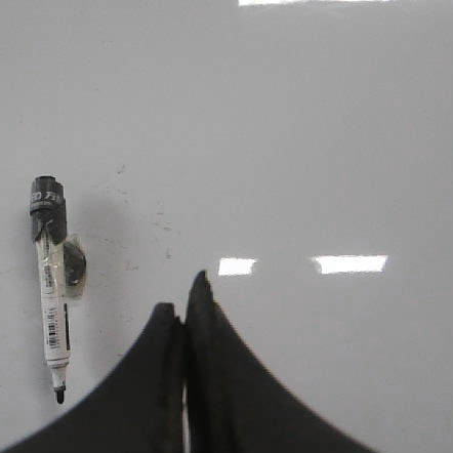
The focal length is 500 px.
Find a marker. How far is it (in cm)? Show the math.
Position in the image: (46, 205)
Opposite edges: (45, 176), (59, 403)
Apparent span = √((59 − 45)² + (403 − 176)²) = 227 px
Actual span ≈ 14.2 cm
Depth = focal length × actual span ÷ apparent span = 500 × 14.2 ÷ 227 = 31.3 cm
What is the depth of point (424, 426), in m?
0.320
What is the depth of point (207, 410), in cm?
8.3
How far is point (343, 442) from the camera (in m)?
0.066
